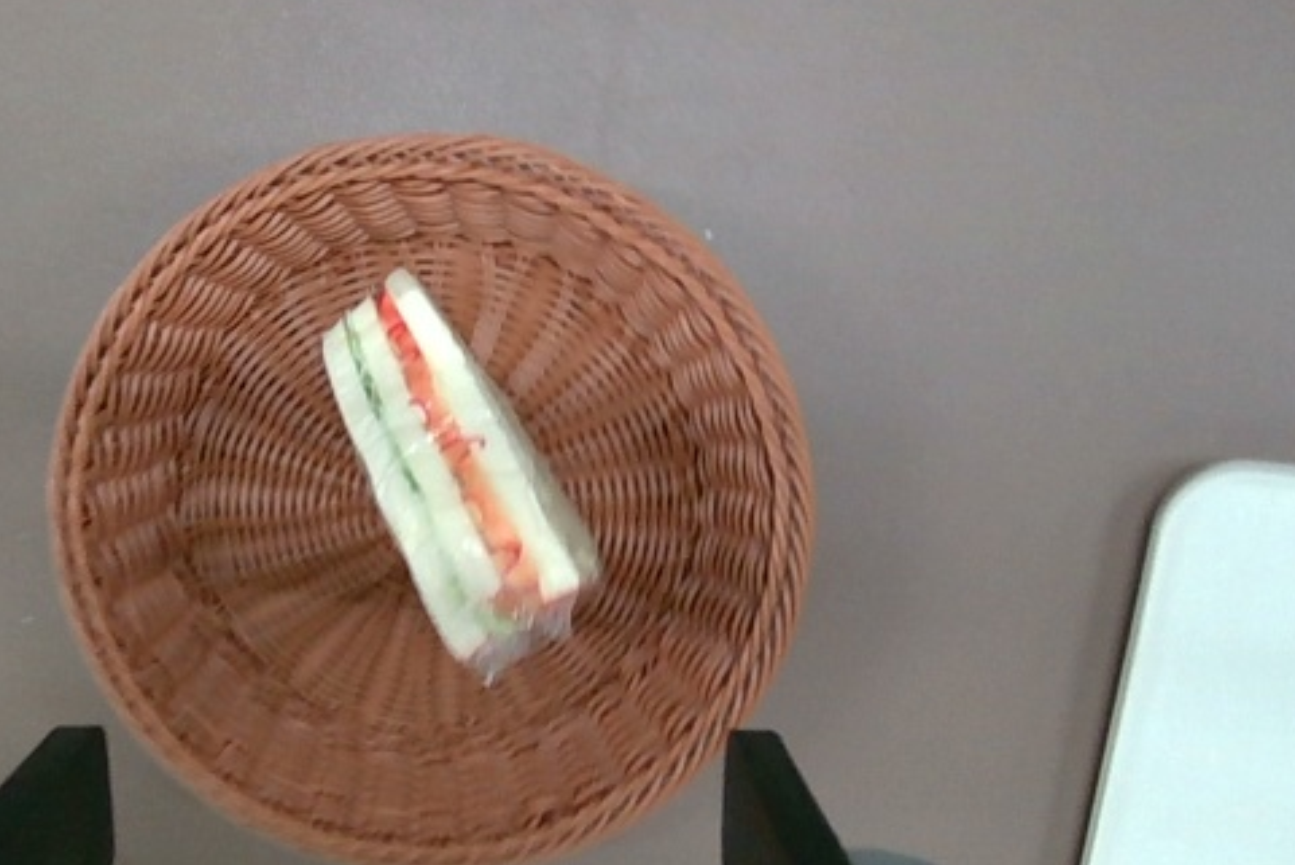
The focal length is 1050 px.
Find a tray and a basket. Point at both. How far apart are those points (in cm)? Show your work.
Tray: at (1237, 774), depth ≈ 47.2 cm
Basket: at (173, 559), depth ≈ 44.3 cm
Difference across the image ≈ 48.4 cm
Depth difference = 47.2 − 44.3 = 2.9 cm
Distance = √(difference across the image² + depth difference²) = √(48.4² + 2.9²) = 48.5 cm
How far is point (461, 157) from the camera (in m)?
0.378
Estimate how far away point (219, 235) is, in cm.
37.8
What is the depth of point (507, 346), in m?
0.425
